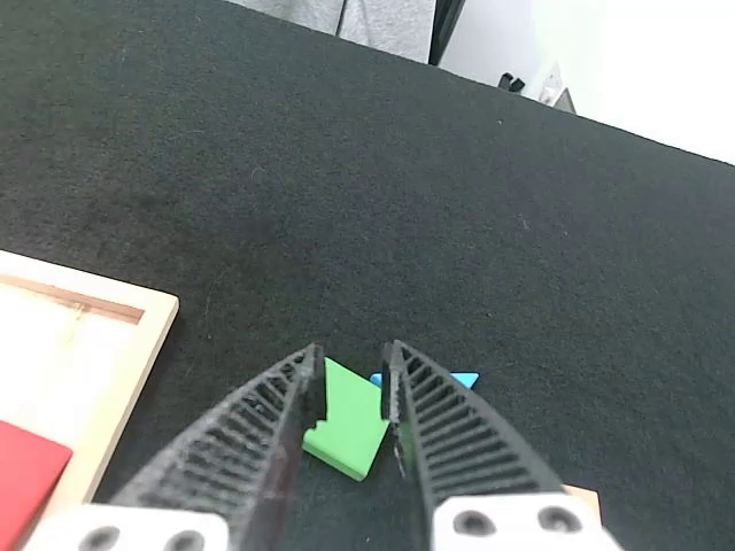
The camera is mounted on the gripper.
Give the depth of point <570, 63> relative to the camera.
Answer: 87.1cm or so.
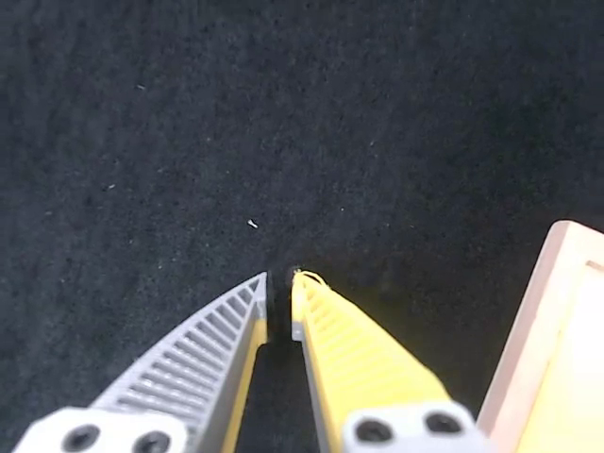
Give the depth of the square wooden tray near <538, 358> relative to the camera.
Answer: 13.0cm or so.
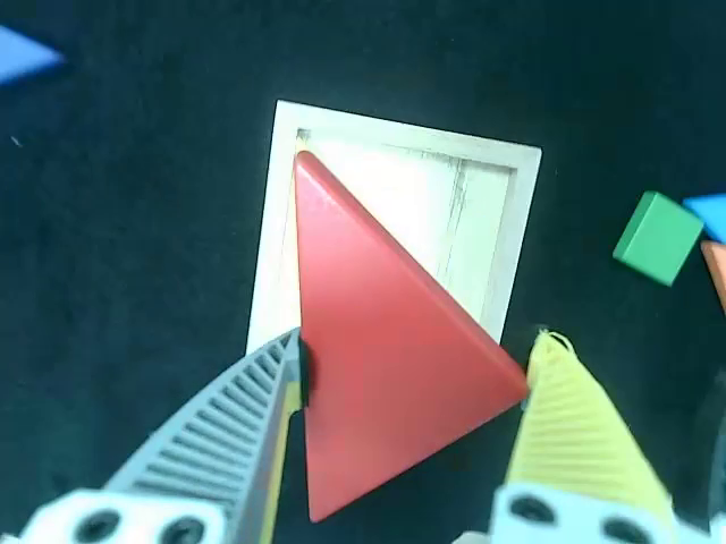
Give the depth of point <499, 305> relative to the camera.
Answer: 25.0cm or so.
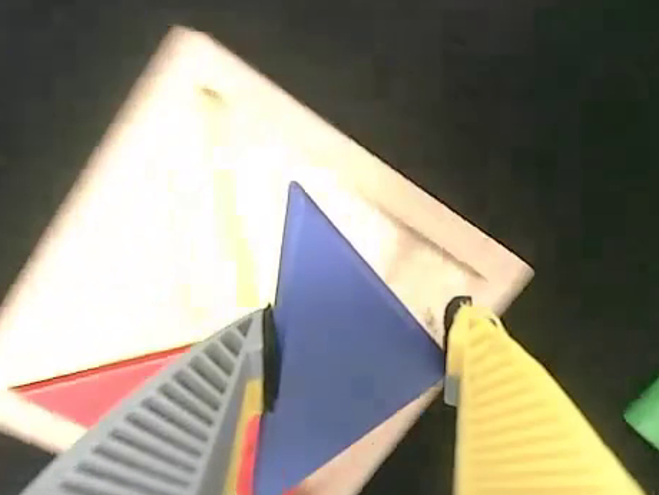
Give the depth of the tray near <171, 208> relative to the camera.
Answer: 17.0cm or so.
